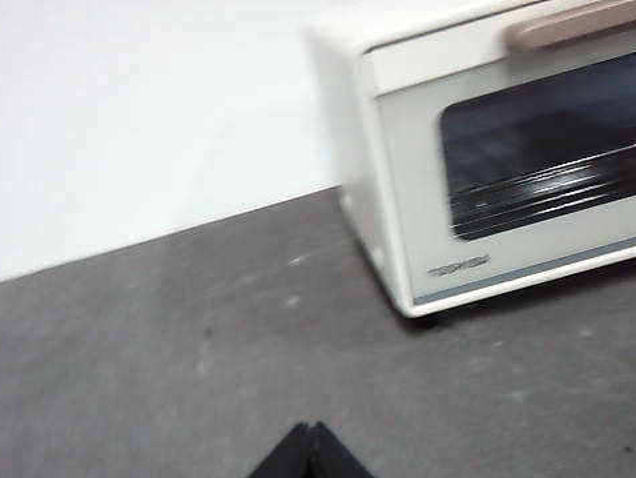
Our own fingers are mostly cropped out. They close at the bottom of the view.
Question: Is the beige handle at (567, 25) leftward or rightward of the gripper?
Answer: right

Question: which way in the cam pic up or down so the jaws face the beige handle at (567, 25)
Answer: up

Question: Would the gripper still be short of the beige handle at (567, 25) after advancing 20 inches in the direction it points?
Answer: no

